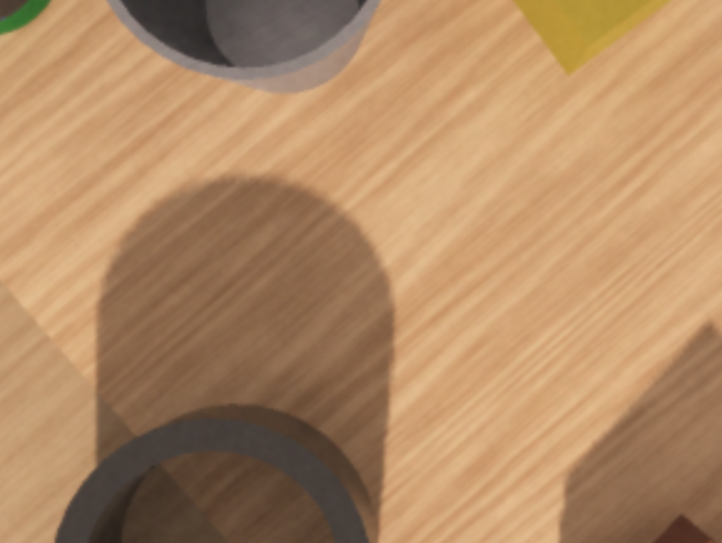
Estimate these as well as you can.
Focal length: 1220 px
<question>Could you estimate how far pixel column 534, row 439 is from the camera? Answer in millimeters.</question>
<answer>About 409 millimeters.</answer>
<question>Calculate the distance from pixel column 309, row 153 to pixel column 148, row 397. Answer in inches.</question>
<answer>About 3.9 inches.</answer>
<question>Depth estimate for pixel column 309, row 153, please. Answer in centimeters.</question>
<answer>About 41.4 centimeters.</answer>
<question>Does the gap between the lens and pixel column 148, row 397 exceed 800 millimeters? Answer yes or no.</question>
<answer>No.</answer>
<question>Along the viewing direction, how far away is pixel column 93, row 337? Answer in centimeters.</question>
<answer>About 41.6 centimeters.</answer>
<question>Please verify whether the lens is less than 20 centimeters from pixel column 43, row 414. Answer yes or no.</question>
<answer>No.</answer>
